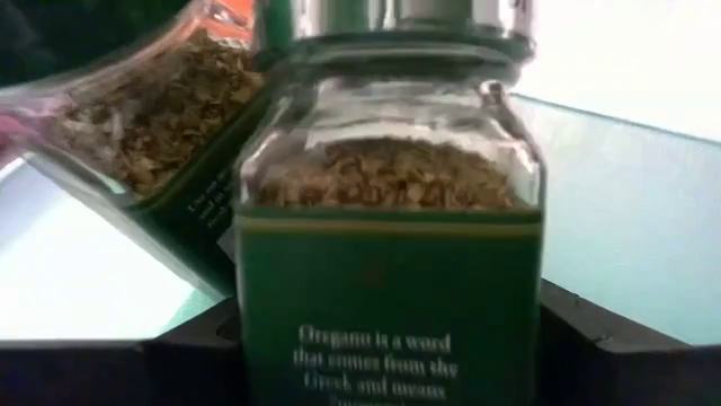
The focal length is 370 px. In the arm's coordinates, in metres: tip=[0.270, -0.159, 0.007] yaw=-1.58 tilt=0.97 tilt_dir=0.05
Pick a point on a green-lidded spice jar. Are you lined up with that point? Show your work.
Green-lidded spice jar: pixel (391, 168)
Where the gripper would land if lowered vertically: (396, 270)
Offset right in the picture ≈ -0.001 m
Offset up in the picture ≈ -0.011 m, ignoring height (the point only appears above the landing spot because of the viewpoint)
Picture right, in the arm's axes = (cos(yaw), sin(yaw)) = (cos(-1.58), sin(-1.58)) = (-0.009, -1.000)
Picture up, in the arm's axes = (-sin(yaw), cos(yaw)) = (1.000, -0.009)
Move = offset right × picture right + offset up × picture up = -0.001 × (-0.009, -1.000) + (-0.011) × (1.000, -0.009) = (-0.011, 0.001) m
Goal = tip + move = (0.270, -0.159) + (-0.011, 0.001) = (0.259, -0.158) m
Length of the move = √((-0.011)² + 0.001²) = 0.011 m
Lined up (within 0.02 m)? 0.011 < 0.02, so yes
